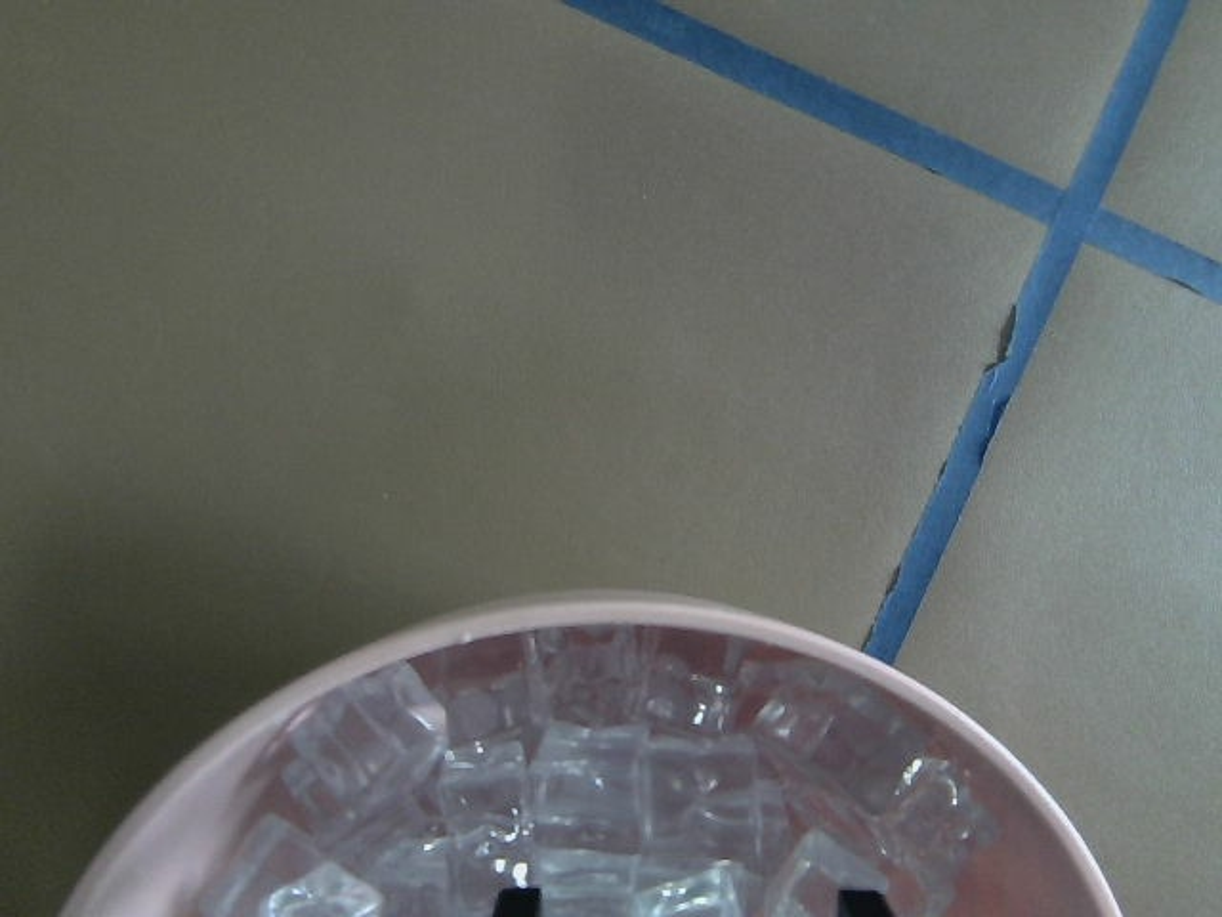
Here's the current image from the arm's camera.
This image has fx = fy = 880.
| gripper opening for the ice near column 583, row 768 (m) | 0.024 |
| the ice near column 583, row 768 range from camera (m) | 0.190 |
